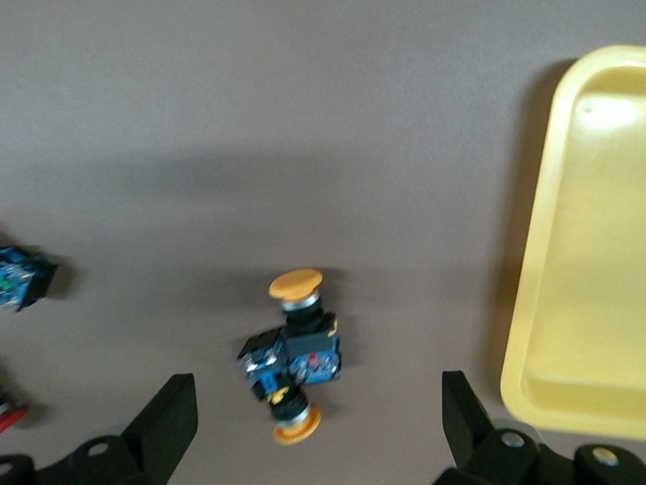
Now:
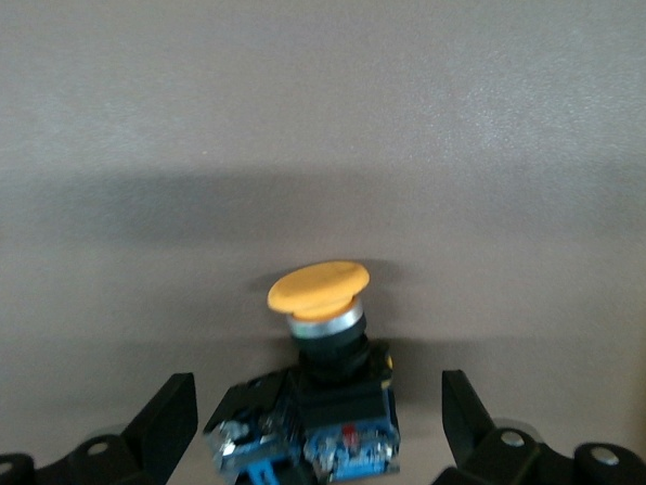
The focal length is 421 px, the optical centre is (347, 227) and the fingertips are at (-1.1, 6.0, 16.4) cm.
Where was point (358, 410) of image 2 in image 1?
[317, 346]
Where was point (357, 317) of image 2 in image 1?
[316, 298]
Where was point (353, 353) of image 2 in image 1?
[314, 318]
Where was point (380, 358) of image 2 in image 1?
[329, 321]
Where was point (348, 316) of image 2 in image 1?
[311, 298]
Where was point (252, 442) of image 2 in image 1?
[262, 364]
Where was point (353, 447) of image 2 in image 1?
[315, 366]
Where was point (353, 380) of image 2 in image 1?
[315, 331]
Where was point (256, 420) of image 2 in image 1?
[264, 353]
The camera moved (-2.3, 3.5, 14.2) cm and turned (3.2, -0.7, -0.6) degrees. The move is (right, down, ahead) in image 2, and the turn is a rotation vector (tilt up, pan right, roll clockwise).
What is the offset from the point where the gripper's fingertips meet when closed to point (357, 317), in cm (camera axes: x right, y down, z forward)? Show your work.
Match in image 1: (316, 298)
Lens distortion: small
Corrected for the turn = (316, 298) rotated by (-3.2, 0.7, 0.6) degrees = (320, 322)
Disparity in x = 320 - 357 = -37 px
Pixels from centre = 320 - 347 = -27 px
Depth = (focal length × move right - pixels from centre × move ahead) / disparity = (421 × (-2.3) - (-27) × 14.2) / (-37) = (-968.3 - (-383.4)) / (-37) = -584.9 / (-37) = 15.8 cm
Right of the camera = (x - centre x) × depth / focal length = (357 - 347) × 15.8 / 421 = 0.4 cm
Down from the camera = (y - centre y) × depth / focal length = (317 - 227) × 15.8 / 421 = 3.4 cm
From the fingertips = (right, down, depth) - fingertips = (0.4, 3.4, 15.8) - (-1.1, 6.0, 16.4) = (1.5, -2.6, -0.6) cm
Between the fingers? no
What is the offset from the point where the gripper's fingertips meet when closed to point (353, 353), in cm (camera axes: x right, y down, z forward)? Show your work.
Match in image 1: (314, 318)
Lens distortion: small
Corrected for the turn = (314, 318) rotated by (-3.2, 0.7, 0.6) degrees = (318, 343)
Disparity in x = 318 - 353 = -35 px
Pixels from centre = 318 - 347 = -29 px
Depth = (focal length × move right - pixels from centre × move ahead) / disparity = (421 × (-2.3) - (-29) × 14.2) / (-35) = (-968.3 - (-411.8)) / (-35) = -556.5 / (-35) = 15.9 cm
Right of the camera = (x - centre x) × depth / focal length = (353 - 347) × 15.9 / 421 = 0.2 cm
Down from the camera = (y - centre y) × depth / focal length = (353 - 227) × 15.9 / 421 = 4.8 cm
From the fingertips = (right, down, depth) - fingertips = (0.2, 4.8, 15.9) - (-1.1, 6.0, 16.4) = (1.3, -1.2, -0.5) cm
Between the fingers? maybe
